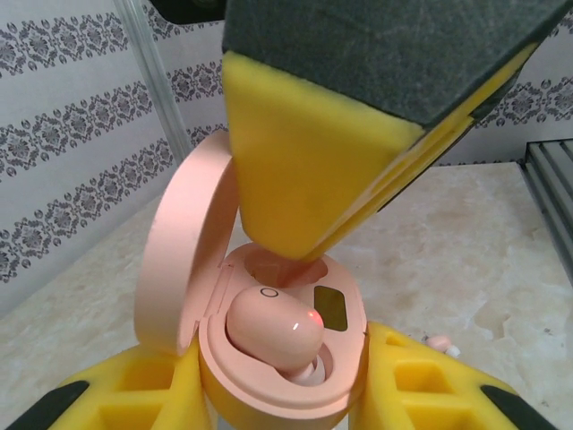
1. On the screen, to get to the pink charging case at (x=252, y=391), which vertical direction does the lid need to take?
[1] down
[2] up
1
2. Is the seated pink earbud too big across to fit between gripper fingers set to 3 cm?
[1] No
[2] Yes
1
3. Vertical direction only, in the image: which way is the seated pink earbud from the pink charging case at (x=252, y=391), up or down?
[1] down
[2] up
2
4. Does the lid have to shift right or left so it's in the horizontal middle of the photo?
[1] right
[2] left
1
